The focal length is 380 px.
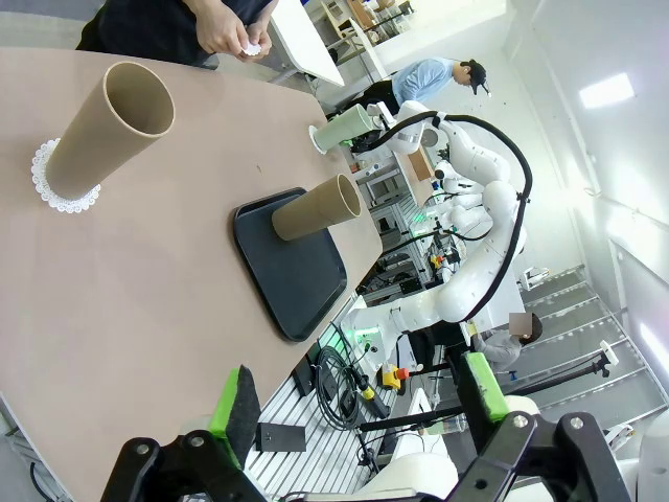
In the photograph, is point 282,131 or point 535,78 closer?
point 282,131

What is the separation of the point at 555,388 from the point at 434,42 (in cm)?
397.7

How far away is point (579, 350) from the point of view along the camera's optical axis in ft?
11.722

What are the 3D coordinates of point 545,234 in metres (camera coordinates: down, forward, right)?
(-0.271, 4.630, 2.897)

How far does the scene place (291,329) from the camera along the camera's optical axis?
663 mm

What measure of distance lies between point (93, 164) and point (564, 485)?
40.3 cm

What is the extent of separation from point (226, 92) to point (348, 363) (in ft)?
2.623

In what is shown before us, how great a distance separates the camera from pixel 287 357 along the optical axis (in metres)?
0.626

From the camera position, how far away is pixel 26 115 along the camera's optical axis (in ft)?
1.037

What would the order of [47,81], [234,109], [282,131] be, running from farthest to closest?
[282,131] → [234,109] → [47,81]

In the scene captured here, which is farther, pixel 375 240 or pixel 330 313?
pixel 375 240

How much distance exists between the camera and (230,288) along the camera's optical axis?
0.563 metres

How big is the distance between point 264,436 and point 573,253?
207.94 inches

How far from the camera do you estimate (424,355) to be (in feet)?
8.463

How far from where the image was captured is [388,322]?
1163mm

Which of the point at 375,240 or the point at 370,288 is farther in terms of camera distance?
the point at 370,288

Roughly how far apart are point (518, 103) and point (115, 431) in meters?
5.230

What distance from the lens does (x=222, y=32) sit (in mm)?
595

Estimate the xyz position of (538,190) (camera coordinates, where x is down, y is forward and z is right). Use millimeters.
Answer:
(-848, 4489, 2733)

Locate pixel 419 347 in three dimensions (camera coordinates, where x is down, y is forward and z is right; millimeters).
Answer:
(646, 2528, 597)

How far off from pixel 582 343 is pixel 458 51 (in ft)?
12.311

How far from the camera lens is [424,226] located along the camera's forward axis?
270.1cm

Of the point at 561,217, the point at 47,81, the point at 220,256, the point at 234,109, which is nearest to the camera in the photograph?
the point at 47,81
